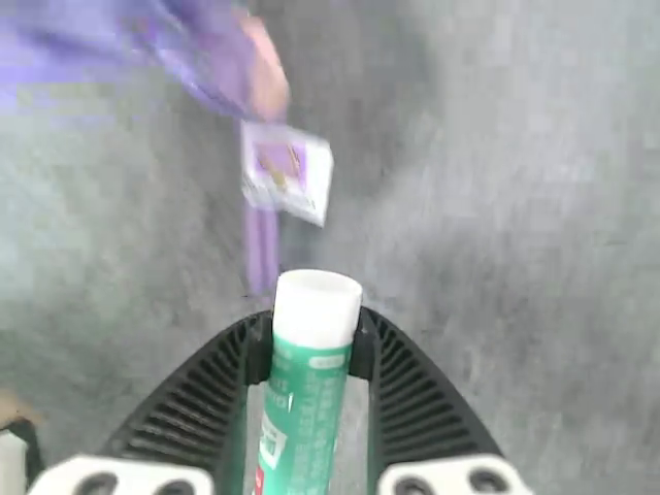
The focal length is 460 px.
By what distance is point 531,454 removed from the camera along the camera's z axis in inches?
7.73

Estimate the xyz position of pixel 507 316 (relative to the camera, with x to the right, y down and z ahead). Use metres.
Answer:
(0.073, 0.030, 0.204)

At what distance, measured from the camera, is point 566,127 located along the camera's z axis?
20.8 centimetres

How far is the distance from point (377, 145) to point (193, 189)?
0.293 ft

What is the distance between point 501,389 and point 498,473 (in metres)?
0.135

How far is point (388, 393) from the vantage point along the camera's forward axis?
100 millimetres

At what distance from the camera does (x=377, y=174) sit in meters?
0.214

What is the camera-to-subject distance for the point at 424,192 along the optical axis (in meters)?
0.212

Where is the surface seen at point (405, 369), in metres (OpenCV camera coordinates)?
(0.015, 0.029, 0.109)

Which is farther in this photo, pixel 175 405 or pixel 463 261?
pixel 463 261

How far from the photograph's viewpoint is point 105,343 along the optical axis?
217 millimetres

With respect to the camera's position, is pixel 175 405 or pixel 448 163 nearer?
pixel 175 405

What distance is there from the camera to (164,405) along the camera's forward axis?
0.089m

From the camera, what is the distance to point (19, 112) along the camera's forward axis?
231 millimetres

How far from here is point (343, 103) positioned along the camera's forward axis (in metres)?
0.218

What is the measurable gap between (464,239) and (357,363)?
0.105 meters

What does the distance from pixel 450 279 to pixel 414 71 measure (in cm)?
9.7

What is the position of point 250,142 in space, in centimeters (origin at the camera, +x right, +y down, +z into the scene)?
(-4.3, -5.0, 22.0)

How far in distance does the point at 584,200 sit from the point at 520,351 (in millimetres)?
72

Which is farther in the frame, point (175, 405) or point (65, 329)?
point (65, 329)

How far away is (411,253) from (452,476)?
0.141 m
